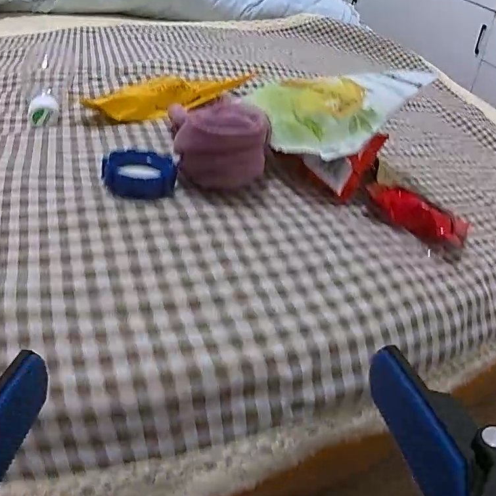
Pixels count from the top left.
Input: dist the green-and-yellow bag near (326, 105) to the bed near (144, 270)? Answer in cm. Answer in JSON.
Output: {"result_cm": 20.8}
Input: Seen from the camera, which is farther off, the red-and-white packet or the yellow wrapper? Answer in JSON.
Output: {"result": "yellow wrapper"}
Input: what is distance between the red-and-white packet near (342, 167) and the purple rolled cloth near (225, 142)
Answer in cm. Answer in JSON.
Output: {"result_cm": 10.8}
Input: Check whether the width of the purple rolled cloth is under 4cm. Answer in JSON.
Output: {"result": false}
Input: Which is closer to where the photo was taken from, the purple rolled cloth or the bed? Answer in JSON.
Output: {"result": "bed"}
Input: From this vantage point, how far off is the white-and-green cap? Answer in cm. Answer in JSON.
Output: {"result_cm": 36.1}
